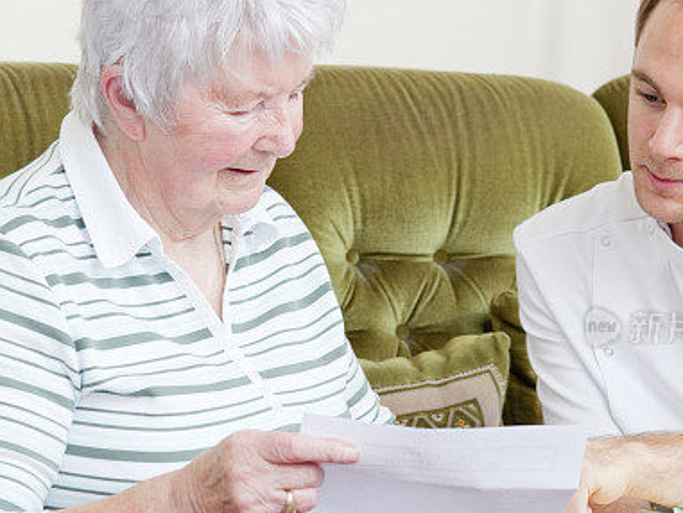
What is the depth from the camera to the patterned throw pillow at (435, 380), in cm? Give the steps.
Edges: (363, 368), (509, 365)
True size across the view ≈ 18.2 cm
Apparent size = √((509 − 363)² + (368 − 365)²) = 146 px
Focal length ≈ 1610 px
Depth = focal length × true size / apparent size = 1610 × 18.2 / 146 = 200.7 cm
